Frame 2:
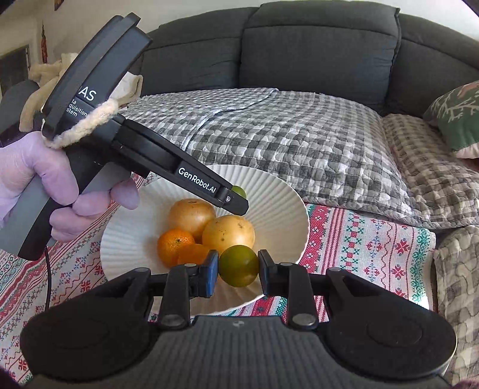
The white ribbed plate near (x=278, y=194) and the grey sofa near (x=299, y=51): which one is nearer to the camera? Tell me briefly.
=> the white ribbed plate
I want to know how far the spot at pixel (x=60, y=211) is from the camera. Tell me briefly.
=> Looks like 0.116 m.
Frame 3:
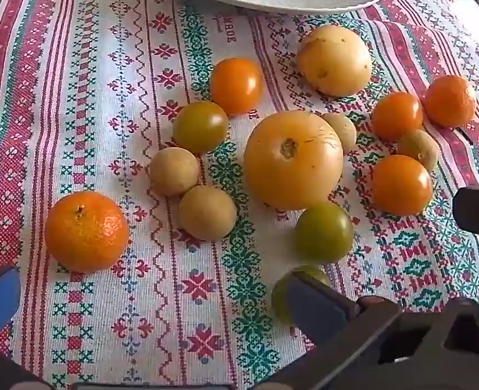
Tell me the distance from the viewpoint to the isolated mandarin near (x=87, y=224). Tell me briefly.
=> Somewhere near 0.167 m.
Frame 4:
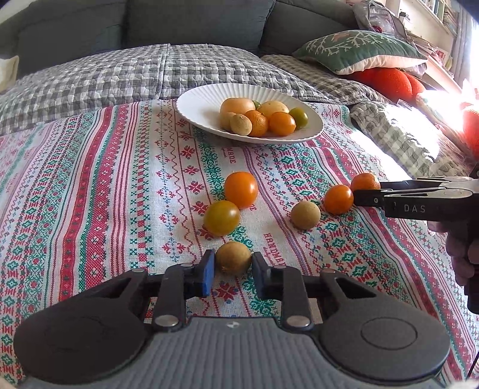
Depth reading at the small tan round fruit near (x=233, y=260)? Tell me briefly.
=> Somewhere near 0.144 m.
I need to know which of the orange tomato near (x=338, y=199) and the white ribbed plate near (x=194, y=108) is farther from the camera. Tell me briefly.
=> The white ribbed plate, by depth.
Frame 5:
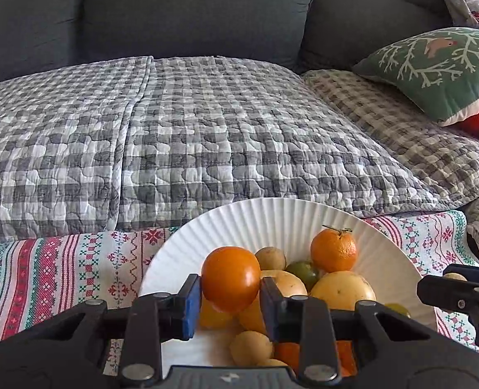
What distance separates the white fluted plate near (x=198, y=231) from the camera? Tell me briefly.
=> Roughly 0.241 m from the viewpoint.
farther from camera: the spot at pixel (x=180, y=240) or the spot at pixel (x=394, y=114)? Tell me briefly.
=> The spot at pixel (x=394, y=114).
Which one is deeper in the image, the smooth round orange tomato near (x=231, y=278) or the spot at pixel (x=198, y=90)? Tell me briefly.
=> Looks like the spot at pixel (x=198, y=90).
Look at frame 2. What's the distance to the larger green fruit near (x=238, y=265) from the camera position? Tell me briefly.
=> The larger green fruit near (x=238, y=265) sits about 0.138 m away.
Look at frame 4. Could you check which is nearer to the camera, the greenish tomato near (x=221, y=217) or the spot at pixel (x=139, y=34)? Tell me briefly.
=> The closer one is the greenish tomato near (x=221, y=217).
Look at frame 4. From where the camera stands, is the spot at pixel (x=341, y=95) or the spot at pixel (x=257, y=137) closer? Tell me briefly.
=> It's the spot at pixel (x=257, y=137).
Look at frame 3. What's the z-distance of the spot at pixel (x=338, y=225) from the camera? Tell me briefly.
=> Roughly 0.193 m.
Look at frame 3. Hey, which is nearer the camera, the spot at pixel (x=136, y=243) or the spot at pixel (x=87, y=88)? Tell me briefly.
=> It looks like the spot at pixel (x=136, y=243) is nearer.
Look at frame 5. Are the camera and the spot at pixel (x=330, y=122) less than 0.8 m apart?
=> yes
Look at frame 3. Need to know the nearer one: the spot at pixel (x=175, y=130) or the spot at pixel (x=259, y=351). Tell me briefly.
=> That's the spot at pixel (x=259, y=351).
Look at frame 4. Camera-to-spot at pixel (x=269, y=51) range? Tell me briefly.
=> The depth is 0.763 m.
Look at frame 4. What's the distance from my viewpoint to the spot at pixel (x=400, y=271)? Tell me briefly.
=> Approximately 0.168 m.
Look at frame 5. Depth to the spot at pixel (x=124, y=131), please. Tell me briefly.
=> It's roughly 0.309 m from the lens.
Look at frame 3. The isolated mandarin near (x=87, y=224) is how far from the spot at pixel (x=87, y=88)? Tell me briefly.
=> ~0.111 m
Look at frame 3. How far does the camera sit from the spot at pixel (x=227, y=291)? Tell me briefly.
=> It's about 0.193 m away.
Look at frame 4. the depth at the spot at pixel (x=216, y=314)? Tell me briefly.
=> 0.138 m, roughly.
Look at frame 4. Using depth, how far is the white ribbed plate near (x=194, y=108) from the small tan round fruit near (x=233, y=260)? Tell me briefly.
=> About 0.240 m.
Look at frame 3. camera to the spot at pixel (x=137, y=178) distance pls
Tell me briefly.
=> It's roughly 0.218 m from the lens.
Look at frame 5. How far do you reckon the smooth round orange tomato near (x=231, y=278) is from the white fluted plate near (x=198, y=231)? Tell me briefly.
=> Estimated: 0.105 m.
